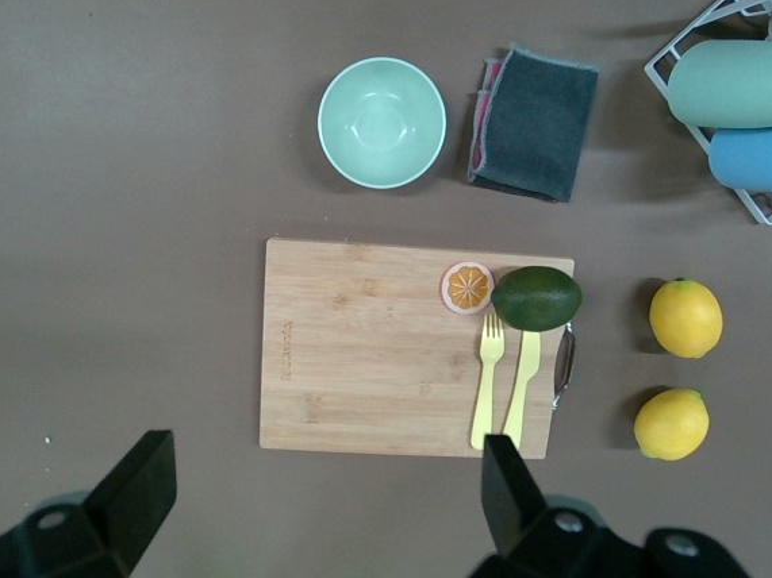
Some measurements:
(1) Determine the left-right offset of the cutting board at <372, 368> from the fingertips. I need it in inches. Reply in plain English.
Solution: The lateral move that lines the hand up with the cutting board at <372, 368> is 0.8in to the right.
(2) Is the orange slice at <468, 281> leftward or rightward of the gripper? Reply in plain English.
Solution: For alignment with the orange slice at <468, 281>, the direction of travel is right.
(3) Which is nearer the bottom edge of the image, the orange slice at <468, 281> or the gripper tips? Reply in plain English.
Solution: The gripper tips are nearer the bottom of the image than the orange slice at <468, 281>.
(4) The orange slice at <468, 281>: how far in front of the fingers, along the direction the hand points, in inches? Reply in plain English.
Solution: Ignoring sideways offset, the orange slice at <468, 281> is ahead of the fingertips along the gripper's axis by 15.5in.
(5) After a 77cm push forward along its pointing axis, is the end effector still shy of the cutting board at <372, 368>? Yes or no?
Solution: No.
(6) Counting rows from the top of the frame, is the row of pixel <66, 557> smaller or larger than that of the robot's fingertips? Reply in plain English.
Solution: The row number is larger for pixel <66, 557>.
